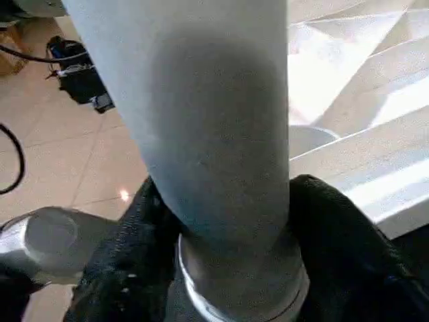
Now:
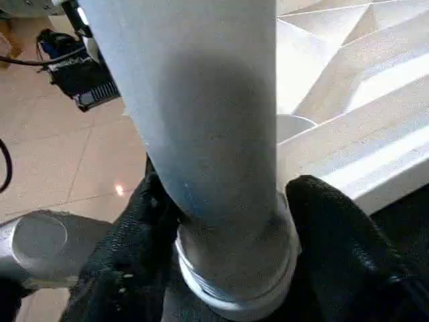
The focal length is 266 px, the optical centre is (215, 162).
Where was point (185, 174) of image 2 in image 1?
moved
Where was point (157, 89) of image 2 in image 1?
moved
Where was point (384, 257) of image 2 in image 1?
on the gripper
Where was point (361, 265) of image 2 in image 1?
on the gripper
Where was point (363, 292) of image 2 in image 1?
on the gripper
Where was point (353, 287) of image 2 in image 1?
on the gripper
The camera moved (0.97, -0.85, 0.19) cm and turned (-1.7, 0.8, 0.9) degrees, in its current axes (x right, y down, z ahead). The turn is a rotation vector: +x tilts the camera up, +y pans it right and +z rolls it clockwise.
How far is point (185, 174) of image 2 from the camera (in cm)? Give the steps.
In image 1: it moved, so can't triangulate
Estimated depth ≈ 7.8 cm
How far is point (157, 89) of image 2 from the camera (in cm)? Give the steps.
In image 1: it moved, so can't triangulate
Estimated depth ≈ 6.2 cm
